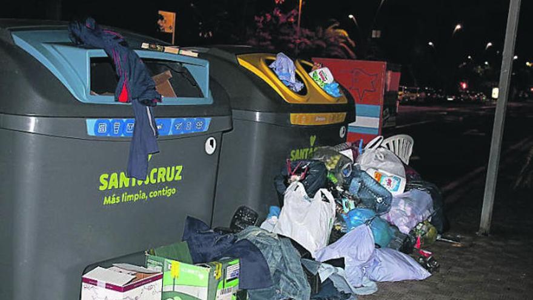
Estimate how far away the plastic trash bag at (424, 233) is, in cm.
617.6
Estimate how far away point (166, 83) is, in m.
4.473
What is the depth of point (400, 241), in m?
5.637
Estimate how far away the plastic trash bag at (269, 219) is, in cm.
520.3
